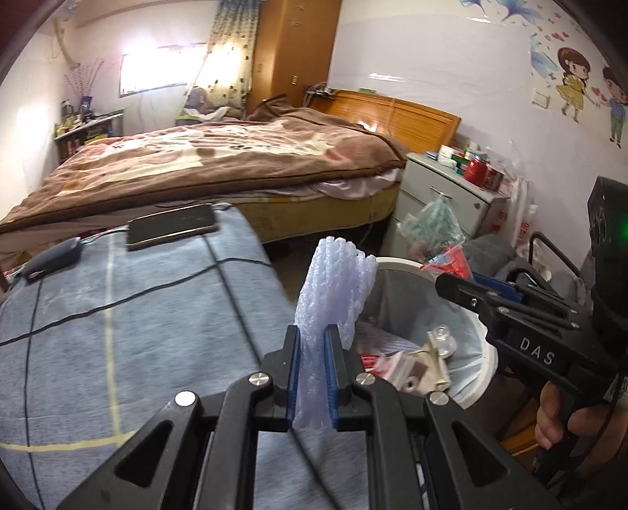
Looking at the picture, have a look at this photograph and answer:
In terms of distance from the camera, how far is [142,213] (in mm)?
532

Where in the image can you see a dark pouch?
[51, 259]

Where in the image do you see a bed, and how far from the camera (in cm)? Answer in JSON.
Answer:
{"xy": [236, 157], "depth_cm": 84.0}

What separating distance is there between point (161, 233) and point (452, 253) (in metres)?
0.373

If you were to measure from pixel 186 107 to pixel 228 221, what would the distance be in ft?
7.862

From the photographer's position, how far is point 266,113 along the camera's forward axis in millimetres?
1699

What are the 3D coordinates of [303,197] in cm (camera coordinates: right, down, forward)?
(-2.6, -24.5, 78.1)

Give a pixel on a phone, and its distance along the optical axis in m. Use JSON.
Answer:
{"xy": [173, 228], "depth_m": 0.331}

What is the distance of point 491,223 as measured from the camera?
0.751 meters

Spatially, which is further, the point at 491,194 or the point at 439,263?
the point at 491,194

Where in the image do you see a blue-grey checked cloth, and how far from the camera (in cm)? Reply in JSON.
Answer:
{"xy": [118, 314], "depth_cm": 20.7}

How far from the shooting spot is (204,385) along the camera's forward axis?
17.7cm

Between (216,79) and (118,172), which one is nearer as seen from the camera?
(118,172)

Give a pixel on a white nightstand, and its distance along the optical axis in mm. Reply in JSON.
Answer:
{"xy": [444, 188], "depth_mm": 744}

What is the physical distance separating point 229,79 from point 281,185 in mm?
2234

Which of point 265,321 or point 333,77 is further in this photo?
point 333,77

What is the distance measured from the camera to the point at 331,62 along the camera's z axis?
5.317ft

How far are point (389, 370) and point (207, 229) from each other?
0.314 metres

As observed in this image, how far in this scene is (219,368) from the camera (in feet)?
0.633

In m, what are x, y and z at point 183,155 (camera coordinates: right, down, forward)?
(-0.536, -0.482, 0.832)

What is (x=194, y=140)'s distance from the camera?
1.081 metres

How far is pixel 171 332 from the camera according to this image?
0.682 feet

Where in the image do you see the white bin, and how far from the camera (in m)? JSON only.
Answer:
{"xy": [485, 353], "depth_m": 0.239}
